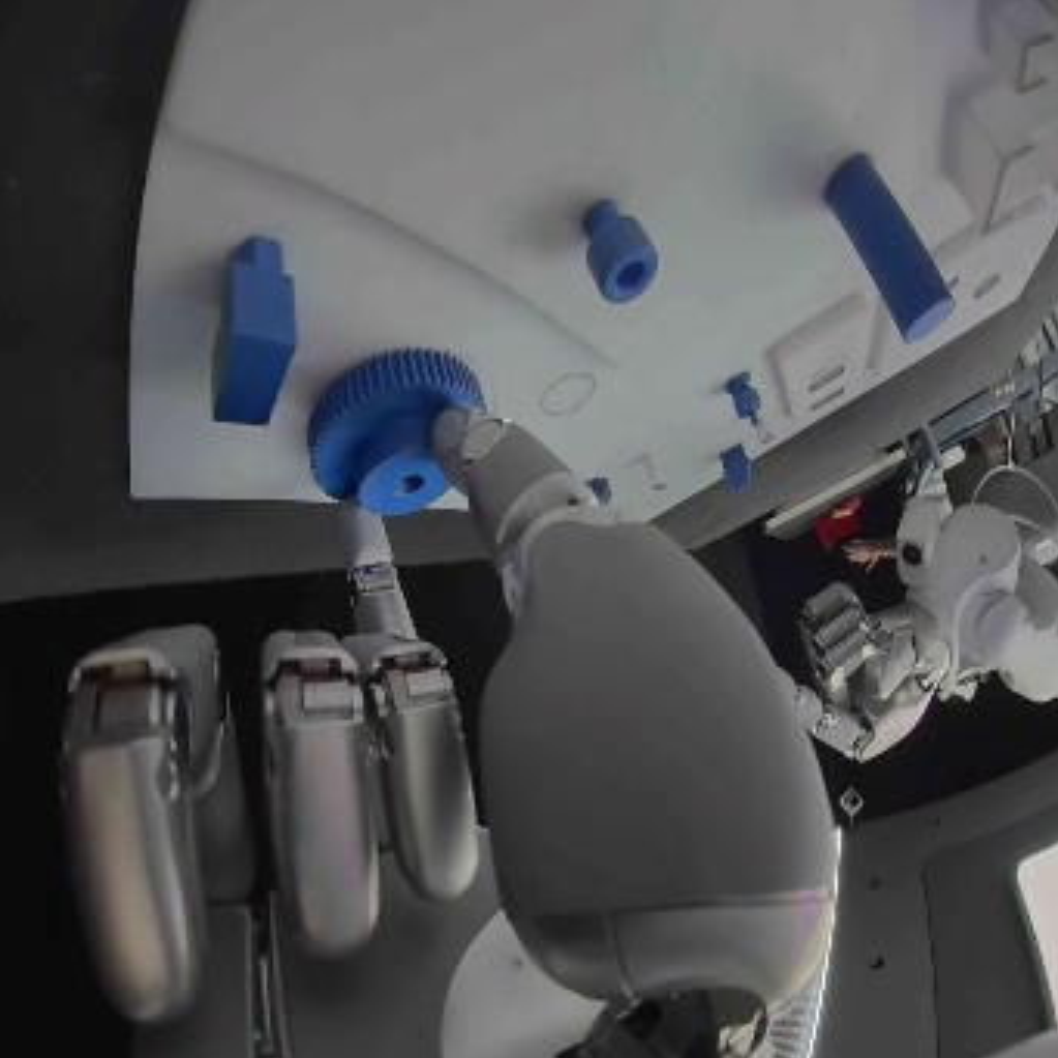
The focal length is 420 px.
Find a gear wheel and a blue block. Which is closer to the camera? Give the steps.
Gear wheel: at (395, 426), depth ≈ 12.4 cm
Blue block: at (259, 327), depth ≈ 6.0 cm
Depths: 6.0 < 12.4
Closer to the camera: blue block
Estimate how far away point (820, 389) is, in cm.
18.9
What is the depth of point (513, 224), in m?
0.07
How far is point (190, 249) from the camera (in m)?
0.06
